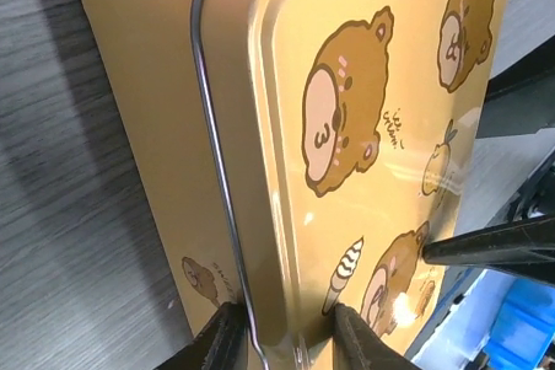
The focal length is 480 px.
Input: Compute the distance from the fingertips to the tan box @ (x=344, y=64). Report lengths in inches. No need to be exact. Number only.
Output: 3
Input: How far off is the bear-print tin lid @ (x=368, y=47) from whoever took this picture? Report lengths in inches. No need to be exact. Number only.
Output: 4
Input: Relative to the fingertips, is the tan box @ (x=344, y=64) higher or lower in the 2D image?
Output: higher
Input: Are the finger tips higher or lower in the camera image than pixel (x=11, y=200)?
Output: lower
